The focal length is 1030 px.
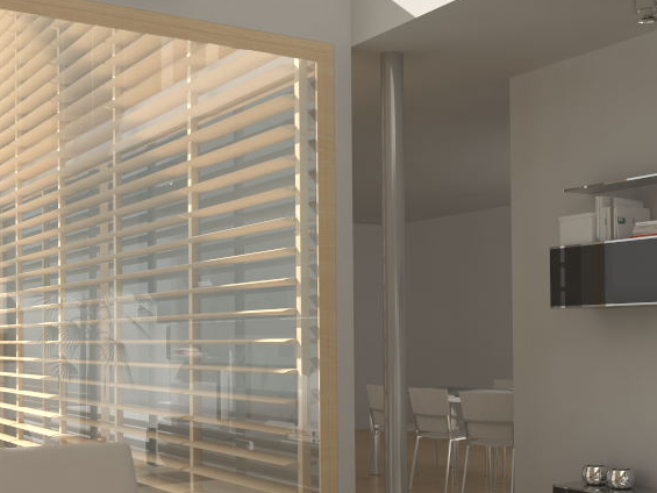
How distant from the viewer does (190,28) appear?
493cm

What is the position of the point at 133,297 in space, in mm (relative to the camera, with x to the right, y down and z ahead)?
(-866, 229, 4692)

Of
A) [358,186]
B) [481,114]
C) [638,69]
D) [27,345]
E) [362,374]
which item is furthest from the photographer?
[362,374]

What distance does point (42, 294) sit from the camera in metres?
4.50

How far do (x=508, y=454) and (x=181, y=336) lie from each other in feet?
20.6

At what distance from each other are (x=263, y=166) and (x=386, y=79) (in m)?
0.86

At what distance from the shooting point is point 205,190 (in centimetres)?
491

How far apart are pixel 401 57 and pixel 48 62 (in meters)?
1.81

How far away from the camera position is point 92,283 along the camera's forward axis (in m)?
4.60

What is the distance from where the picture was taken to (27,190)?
4.51m

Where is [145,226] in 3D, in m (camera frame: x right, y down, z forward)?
(-0.82, -0.09, 4.75)

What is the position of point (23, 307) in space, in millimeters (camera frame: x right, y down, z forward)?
(-1271, 261, 4452)

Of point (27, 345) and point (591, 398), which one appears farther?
point (591, 398)

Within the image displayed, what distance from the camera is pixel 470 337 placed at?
12279 mm

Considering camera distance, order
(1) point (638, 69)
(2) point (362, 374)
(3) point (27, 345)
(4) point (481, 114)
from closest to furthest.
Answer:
(3) point (27, 345) → (1) point (638, 69) → (4) point (481, 114) → (2) point (362, 374)

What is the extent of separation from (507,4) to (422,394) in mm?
3954

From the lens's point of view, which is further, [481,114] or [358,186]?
[358,186]

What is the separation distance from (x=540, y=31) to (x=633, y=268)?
127 cm

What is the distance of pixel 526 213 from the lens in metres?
5.79

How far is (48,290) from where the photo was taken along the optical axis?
451 cm

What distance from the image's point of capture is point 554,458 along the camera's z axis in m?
5.49

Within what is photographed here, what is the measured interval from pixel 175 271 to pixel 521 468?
231 centimetres

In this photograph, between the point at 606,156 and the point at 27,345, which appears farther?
the point at 606,156
